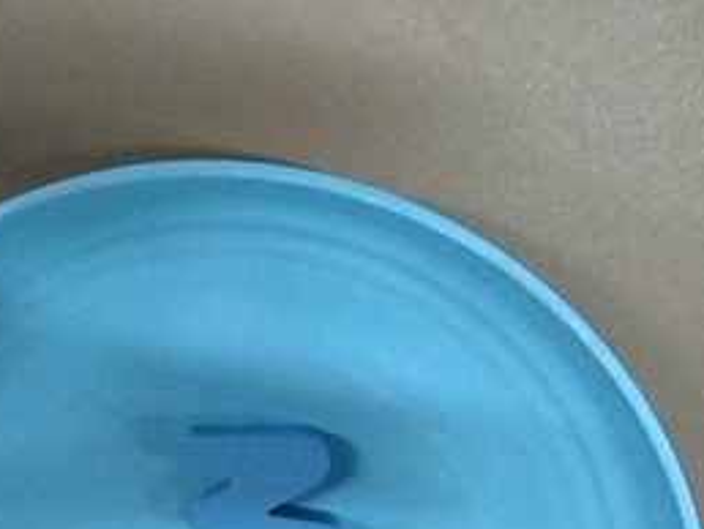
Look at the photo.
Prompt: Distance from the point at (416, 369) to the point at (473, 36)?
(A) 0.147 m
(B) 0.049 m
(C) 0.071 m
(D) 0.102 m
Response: (C)

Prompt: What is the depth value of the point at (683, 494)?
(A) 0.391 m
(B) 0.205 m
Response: (B)

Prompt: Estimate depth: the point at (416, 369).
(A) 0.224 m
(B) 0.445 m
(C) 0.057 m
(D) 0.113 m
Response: (A)

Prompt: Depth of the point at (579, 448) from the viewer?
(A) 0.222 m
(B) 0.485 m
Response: (A)

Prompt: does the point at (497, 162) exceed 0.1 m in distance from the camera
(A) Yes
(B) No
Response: (A)

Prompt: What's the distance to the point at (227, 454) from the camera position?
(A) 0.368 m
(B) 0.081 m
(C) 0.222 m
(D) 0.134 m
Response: (C)

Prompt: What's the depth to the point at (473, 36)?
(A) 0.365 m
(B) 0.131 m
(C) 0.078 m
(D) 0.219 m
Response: (D)

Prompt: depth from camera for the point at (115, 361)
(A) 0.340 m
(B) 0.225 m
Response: (B)

